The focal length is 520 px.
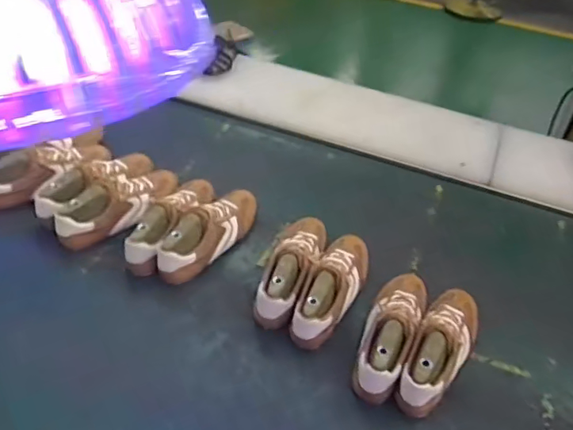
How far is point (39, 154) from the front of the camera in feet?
3.528

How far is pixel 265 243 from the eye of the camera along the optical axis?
97.9 cm

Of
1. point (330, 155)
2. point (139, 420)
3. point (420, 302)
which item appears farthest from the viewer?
point (330, 155)

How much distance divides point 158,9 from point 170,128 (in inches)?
46.98

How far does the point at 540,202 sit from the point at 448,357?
0.574 meters

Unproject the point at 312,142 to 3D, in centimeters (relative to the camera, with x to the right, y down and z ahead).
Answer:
(6.3, -17.3, 123.1)

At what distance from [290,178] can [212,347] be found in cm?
55.5

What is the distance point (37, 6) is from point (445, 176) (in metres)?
1.108

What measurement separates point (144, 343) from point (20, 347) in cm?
18.4

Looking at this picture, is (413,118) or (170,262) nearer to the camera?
(170,262)

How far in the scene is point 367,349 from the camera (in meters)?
0.767

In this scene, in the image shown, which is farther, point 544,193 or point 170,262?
point 544,193

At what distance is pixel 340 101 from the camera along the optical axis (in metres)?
1.279

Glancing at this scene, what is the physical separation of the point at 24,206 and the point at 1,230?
0.060 metres

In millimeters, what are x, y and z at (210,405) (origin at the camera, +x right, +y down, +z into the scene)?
(-109, 275, 757)

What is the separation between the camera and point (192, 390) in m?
0.773

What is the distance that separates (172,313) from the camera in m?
0.882

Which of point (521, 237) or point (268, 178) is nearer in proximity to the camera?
point (521, 237)

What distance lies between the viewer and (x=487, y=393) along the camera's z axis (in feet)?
2.568

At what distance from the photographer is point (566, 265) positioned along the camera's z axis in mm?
1084

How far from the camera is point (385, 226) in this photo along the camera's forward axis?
1164 millimetres

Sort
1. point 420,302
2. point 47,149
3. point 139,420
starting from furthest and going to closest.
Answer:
point 47,149, point 420,302, point 139,420

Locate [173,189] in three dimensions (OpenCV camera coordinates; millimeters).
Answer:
(-227, -52, 1068)
